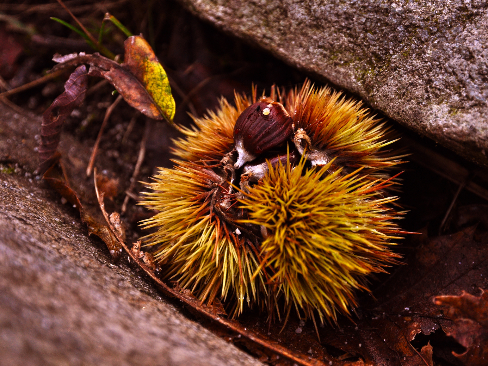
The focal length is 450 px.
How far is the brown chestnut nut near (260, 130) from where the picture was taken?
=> Approx. 12.9 centimetres.
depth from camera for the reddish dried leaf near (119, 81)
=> Approx. 15.0 centimetres.
